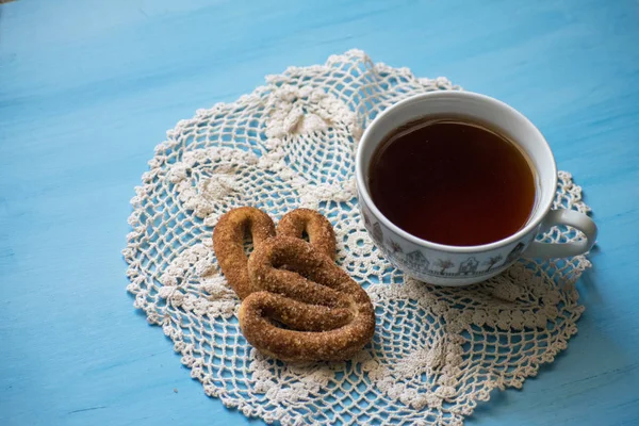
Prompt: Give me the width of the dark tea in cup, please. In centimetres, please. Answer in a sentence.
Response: For the dark tea in cup, the width is 8.2 cm.

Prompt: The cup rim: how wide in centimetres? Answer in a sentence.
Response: The physical width of the cup rim comes out to 9.2 cm.

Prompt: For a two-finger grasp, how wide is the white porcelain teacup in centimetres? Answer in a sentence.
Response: The breadth of the white porcelain teacup is about 9.0 cm.

